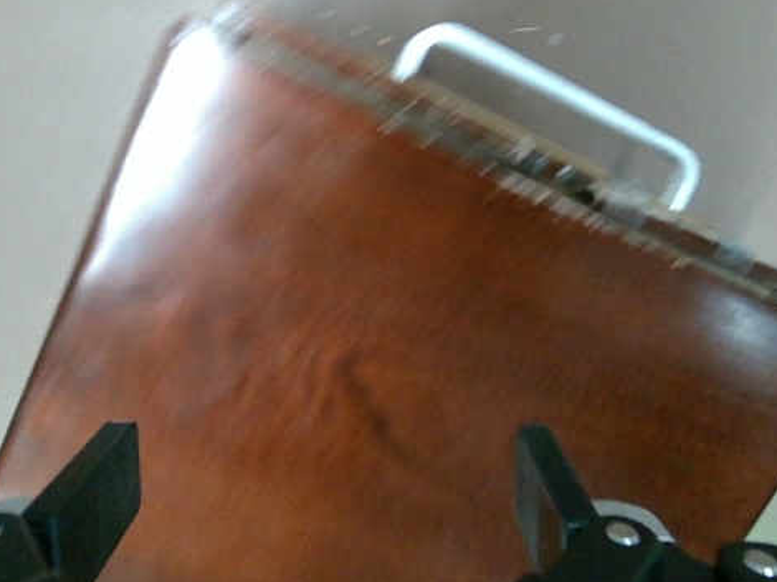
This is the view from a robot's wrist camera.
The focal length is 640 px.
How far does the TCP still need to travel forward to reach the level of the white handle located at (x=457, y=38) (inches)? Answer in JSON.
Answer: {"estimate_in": 6.1}
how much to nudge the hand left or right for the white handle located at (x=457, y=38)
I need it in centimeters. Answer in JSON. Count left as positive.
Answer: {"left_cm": -5.3}
